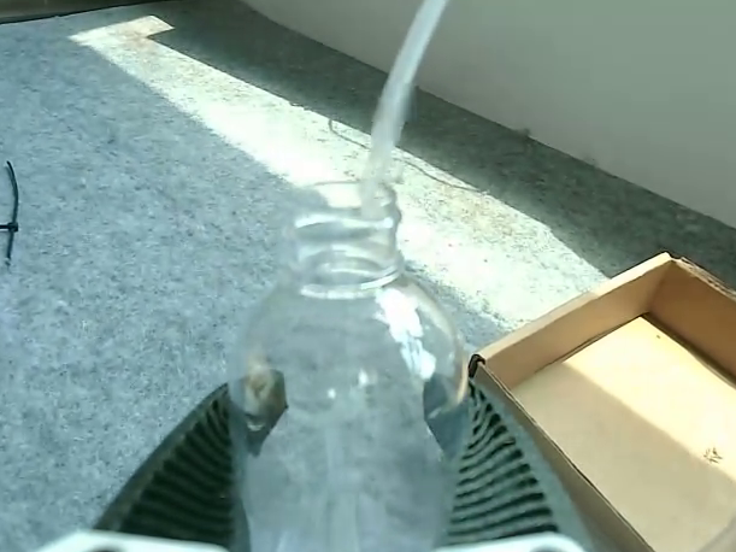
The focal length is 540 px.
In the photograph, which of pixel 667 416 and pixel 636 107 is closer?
pixel 667 416

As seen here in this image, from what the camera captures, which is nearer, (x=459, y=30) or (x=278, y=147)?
(x=278, y=147)

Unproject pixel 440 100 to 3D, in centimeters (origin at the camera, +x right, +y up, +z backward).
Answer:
(6.9, 16.8, -52.1)

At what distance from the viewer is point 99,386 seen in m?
0.25

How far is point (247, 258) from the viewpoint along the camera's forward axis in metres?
0.32

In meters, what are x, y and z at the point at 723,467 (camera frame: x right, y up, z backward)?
(0.162, -0.087, -0.246)

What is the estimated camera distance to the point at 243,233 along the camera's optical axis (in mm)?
339

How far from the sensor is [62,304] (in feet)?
0.92

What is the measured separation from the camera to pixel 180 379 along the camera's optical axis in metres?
0.25

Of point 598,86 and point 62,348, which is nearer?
point 62,348

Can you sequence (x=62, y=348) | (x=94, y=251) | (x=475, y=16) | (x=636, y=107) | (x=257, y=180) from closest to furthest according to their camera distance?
(x=62, y=348)
(x=94, y=251)
(x=257, y=180)
(x=636, y=107)
(x=475, y=16)

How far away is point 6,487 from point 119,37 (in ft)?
1.59

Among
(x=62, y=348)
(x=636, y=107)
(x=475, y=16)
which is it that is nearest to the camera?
(x=62, y=348)

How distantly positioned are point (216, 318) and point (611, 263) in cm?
25.2

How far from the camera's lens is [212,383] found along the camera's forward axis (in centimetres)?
25.3

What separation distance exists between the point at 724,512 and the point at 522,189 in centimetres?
25.1

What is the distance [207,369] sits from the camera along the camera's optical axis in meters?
0.26

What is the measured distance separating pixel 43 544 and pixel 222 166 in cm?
26.5

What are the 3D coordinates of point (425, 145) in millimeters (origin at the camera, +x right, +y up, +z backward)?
(48, 109, -451)

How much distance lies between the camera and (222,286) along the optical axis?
30.2 centimetres

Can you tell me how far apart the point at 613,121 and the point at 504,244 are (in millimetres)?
162

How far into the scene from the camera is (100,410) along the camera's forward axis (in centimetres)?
23.8

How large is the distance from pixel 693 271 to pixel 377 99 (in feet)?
1.04
